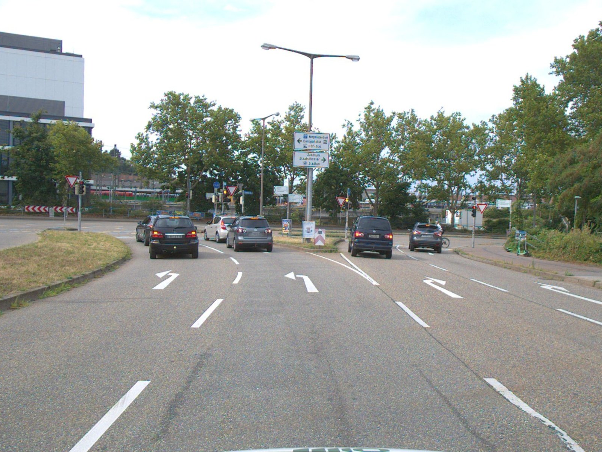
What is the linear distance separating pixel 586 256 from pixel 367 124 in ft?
162

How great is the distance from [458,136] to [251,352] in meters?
73.9

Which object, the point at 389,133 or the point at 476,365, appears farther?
the point at 389,133

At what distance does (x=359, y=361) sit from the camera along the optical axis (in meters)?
6.60

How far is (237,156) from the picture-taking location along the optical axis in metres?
66.8

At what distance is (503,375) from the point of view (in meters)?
6.26

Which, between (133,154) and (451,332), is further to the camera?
(133,154)

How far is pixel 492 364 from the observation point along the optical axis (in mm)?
6691

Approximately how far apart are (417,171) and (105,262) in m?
58.8

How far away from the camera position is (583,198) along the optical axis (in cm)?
2542

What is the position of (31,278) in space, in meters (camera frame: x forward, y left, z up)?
(12.28, 5.42, -1.00)

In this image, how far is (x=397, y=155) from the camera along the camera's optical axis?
72583 millimetres

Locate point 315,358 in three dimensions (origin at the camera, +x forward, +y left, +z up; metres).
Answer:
(6.86, -0.16, -1.41)

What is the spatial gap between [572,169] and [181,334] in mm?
20056

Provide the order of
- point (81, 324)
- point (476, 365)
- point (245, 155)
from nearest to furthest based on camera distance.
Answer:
point (476, 365) → point (81, 324) → point (245, 155)

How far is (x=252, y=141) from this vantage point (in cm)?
6748

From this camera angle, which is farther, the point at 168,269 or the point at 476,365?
the point at 168,269

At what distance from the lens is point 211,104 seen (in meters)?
65.2

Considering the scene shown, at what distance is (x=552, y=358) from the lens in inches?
282

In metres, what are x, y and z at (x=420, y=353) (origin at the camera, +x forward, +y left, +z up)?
(7.11, -1.40, -1.43)

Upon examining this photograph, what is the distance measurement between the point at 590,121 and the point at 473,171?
2181 centimetres

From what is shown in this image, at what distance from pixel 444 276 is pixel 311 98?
17102 mm

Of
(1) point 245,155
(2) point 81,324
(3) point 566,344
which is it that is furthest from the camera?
(1) point 245,155
